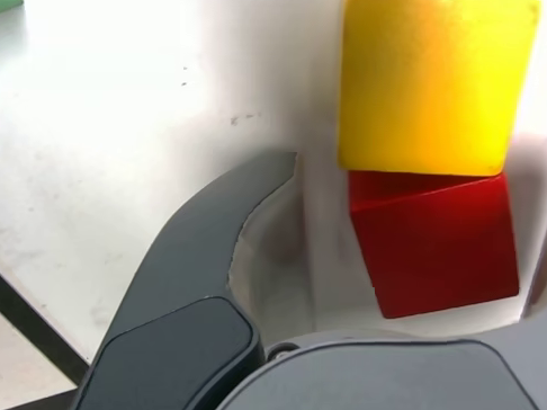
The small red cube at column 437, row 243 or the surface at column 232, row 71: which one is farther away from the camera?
surface at column 232, row 71

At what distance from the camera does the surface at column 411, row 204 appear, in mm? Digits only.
110

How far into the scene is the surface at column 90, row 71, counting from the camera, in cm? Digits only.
15

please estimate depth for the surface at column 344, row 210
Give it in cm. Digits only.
16

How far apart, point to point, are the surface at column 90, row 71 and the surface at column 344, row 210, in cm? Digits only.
10

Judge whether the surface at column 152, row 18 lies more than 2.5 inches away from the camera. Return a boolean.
true

